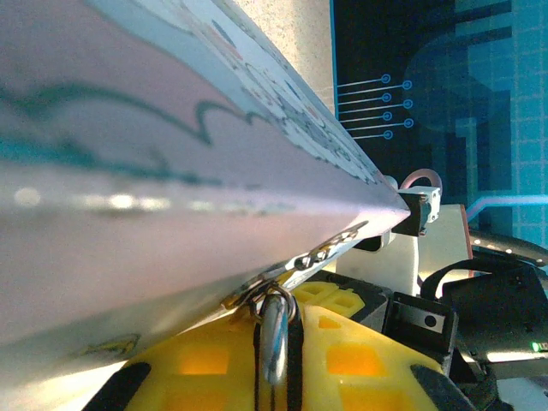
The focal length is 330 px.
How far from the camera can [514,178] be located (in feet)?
1.90

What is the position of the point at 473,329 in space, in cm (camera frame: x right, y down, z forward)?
(13.1, 8.1, 21.6)

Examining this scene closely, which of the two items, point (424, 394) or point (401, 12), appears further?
point (401, 12)

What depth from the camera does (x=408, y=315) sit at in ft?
0.61

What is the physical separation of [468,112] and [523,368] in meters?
0.51

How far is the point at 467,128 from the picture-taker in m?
0.60

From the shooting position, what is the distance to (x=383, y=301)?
0.16 m

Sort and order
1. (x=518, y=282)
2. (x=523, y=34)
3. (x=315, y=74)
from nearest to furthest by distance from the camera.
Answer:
(x=518, y=282), (x=315, y=74), (x=523, y=34)

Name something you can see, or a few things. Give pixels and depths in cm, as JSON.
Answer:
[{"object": "small grey padlock", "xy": [276, 336], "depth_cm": 6.8}]

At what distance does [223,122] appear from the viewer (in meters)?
0.06

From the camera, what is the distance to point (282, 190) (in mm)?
64

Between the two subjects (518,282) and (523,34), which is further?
(523,34)

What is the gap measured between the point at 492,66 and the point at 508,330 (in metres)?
0.55

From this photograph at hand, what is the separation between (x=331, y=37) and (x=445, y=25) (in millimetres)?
208

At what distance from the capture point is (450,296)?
23.3 cm

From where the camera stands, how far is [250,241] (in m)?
0.06

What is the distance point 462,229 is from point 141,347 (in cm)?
46.9

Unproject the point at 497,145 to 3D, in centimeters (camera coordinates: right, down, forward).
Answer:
(39.7, -10.5, 58.7)
